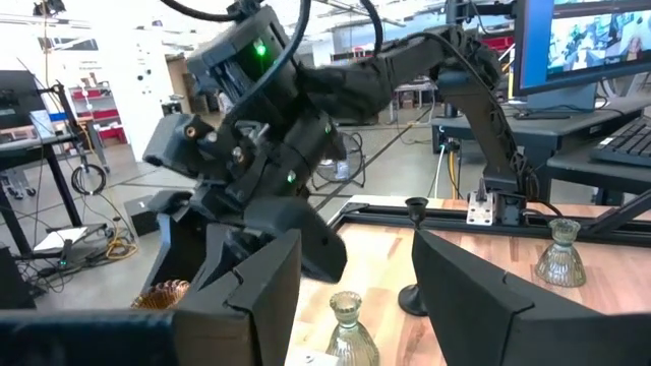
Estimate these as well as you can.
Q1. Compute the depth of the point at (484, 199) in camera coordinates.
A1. 76.2 cm

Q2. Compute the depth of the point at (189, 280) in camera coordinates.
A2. 25.0 cm

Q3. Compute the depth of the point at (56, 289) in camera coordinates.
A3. 226.3 cm

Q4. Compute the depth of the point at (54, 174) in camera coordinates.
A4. 273.8 cm

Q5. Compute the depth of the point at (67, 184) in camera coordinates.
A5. 298.7 cm

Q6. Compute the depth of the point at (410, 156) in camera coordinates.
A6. 432.6 cm

